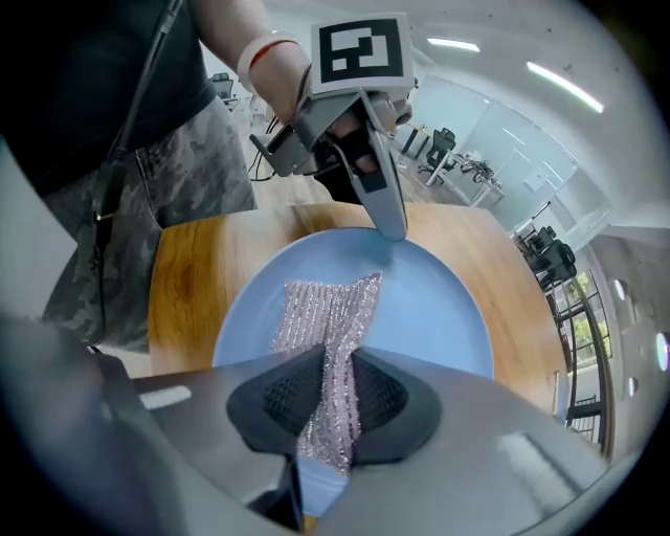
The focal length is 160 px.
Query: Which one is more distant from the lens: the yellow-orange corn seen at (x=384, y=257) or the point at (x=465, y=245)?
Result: I can't spot any yellow-orange corn.
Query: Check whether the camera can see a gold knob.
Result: no
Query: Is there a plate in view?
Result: yes
